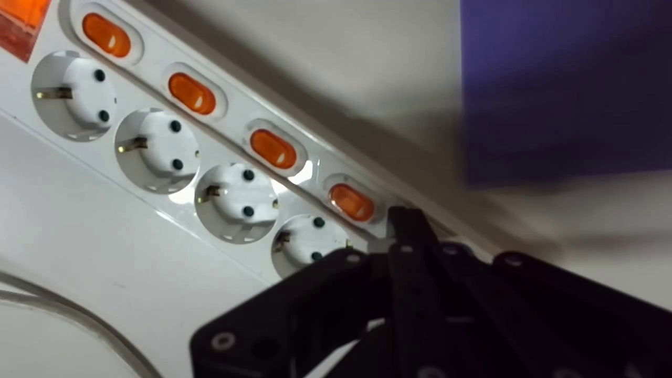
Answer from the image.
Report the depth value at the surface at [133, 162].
183 millimeters.
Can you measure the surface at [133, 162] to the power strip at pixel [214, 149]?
45 millimeters.
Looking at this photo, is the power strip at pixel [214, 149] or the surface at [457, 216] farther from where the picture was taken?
The surface at [457, 216].
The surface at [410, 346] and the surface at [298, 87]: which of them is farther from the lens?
The surface at [298, 87].
